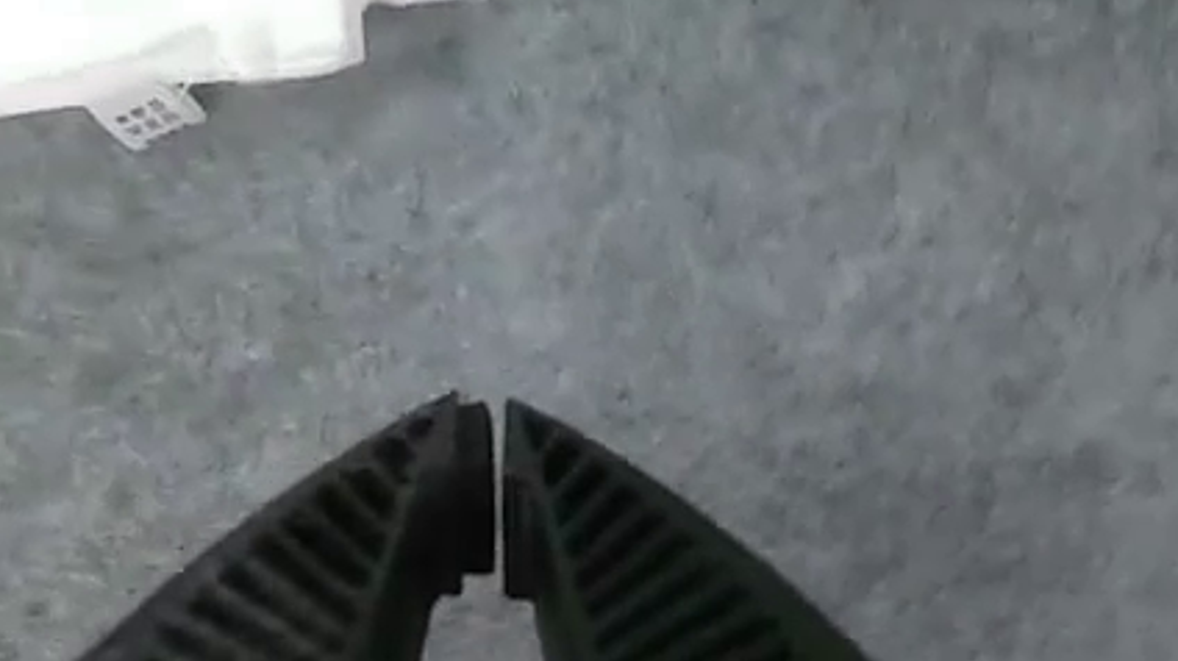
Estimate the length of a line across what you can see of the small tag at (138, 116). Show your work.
Actual span ≈ 1.4 cm
Opposite edges: (109, 130), (189, 92)
Apparent span = sqrt((189 - 109)^2 + (130 - 92)^2) = 89 px
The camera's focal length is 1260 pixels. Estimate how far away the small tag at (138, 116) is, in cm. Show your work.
Depth = focal length * actual span / apparent span = 1260 * 1.4 / 89 = 19.8 cm
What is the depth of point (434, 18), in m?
0.20
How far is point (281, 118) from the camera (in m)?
0.20
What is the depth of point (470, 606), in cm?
22.3
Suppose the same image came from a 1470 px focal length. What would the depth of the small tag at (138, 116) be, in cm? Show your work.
Depth = focal length * actual span / apparent span = 1470 * 1.4 / 89 = 23.1 cm
